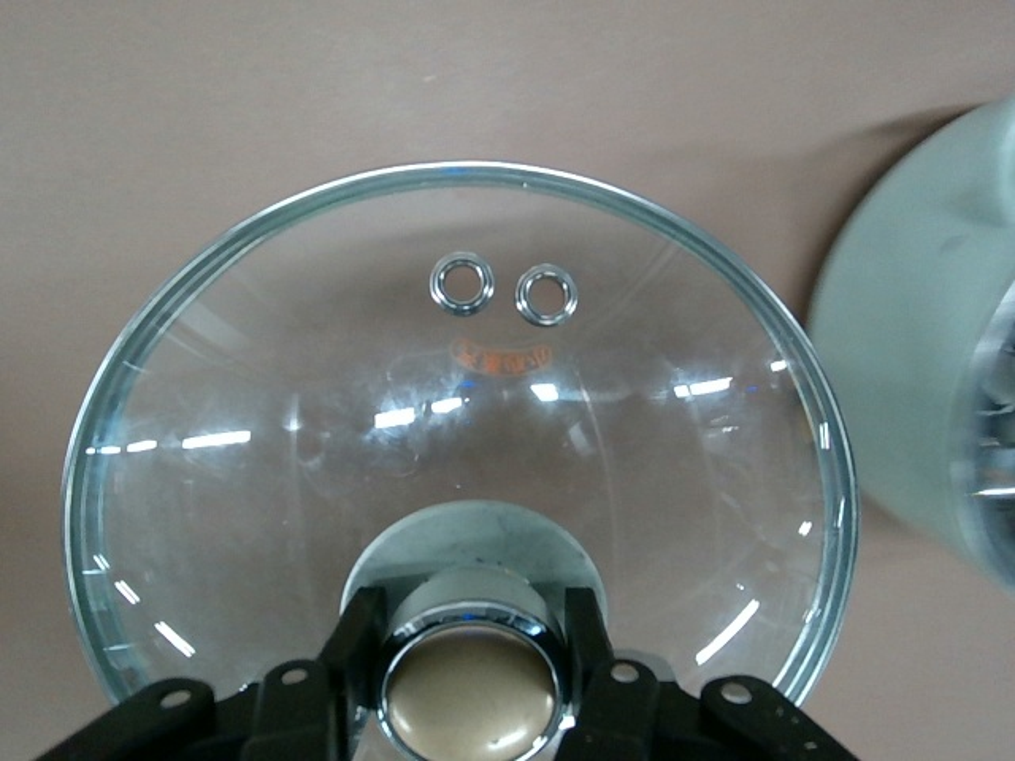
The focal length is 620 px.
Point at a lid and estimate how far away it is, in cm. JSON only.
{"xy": [409, 340], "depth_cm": 26.4}
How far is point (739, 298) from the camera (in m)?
0.215
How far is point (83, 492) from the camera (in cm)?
18.5
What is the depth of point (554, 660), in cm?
13.7
